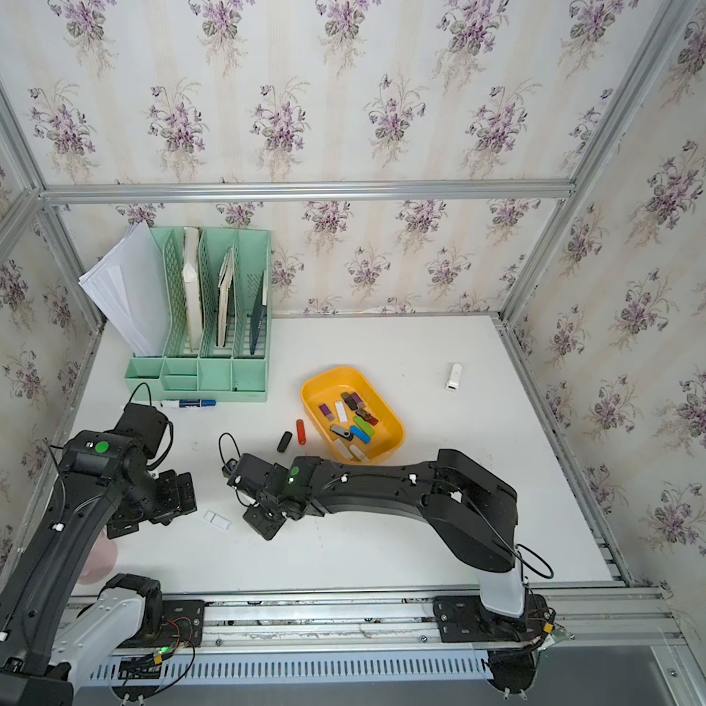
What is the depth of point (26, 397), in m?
0.944
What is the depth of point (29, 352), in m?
0.961
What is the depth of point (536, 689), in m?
0.701
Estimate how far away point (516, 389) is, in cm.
108.6
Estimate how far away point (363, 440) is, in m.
0.976
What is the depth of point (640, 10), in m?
0.746
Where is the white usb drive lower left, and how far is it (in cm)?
(220, 522), 86.0 cm
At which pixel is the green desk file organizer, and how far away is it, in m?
(217, 335), 1.126 m
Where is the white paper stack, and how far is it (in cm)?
(128, 284), 97.2 cm
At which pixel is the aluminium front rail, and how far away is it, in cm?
(646, 617), 78.4 cm
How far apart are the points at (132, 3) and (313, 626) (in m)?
1.119
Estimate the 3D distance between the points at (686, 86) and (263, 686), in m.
1.229
